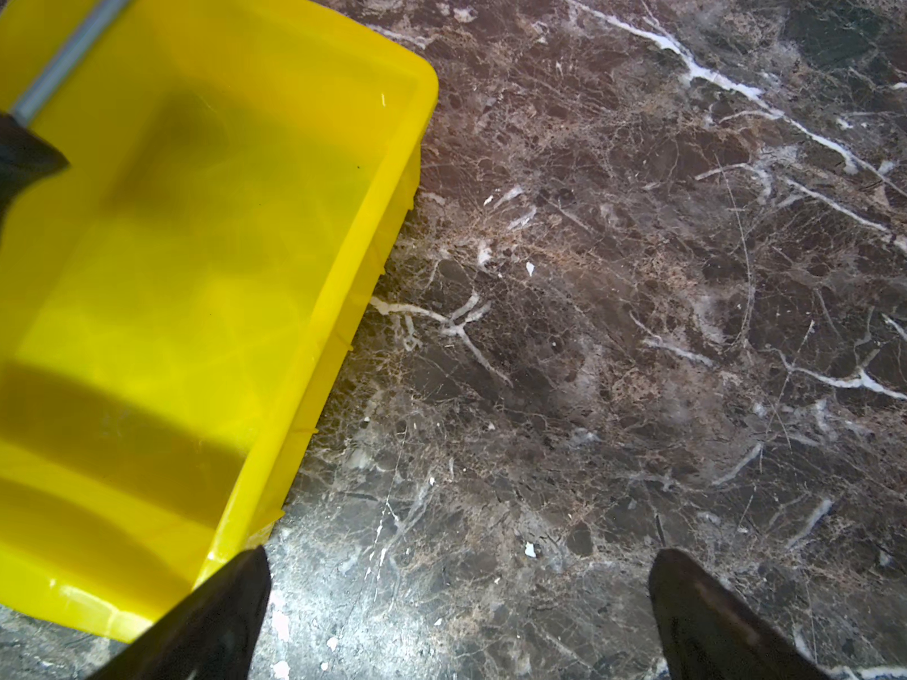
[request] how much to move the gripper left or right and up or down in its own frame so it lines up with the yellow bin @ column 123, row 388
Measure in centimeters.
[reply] 17.7 centimetres to the left, 2.1 centimetres down
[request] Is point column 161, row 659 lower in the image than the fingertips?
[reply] yes
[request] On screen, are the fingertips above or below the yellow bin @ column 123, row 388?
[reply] below
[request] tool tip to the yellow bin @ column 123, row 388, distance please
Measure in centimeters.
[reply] around 20.8 centimetres
